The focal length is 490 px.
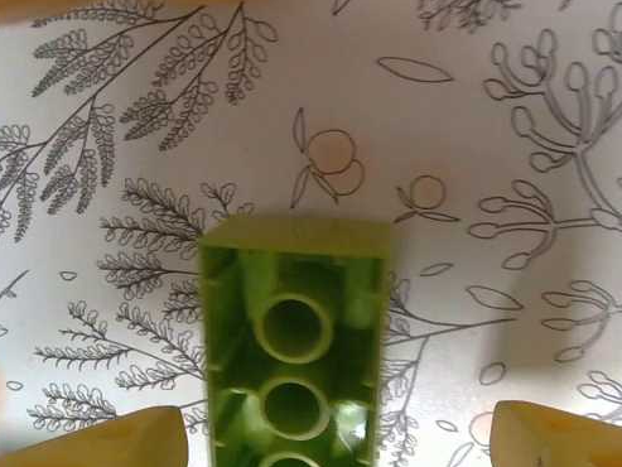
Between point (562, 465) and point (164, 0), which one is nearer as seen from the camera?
point (562, 465)

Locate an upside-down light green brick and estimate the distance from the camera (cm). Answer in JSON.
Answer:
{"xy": [293, 390], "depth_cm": 9.2}

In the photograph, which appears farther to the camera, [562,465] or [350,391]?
[350,391]

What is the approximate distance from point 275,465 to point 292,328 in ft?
0.100

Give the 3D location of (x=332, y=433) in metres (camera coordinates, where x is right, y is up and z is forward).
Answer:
(0.004, -0.041, 0.099)

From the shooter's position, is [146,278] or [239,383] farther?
[146,278]

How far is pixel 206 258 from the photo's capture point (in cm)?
8.4

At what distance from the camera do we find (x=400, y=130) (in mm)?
93

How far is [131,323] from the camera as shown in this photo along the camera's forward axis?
0.117 metres

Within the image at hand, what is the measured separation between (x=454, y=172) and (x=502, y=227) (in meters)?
0.014

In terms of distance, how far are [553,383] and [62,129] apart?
0.117 meters

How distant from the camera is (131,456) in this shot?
0.239 feet

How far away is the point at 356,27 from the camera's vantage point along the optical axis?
9.0 centimetres

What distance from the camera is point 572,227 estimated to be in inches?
3.60

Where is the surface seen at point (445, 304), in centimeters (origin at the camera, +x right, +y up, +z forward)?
(2.8, -1.5, 10.1)

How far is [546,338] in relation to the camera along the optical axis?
0.322 feet

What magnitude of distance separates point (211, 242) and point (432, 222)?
43mm

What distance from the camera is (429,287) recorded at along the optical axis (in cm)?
10.0
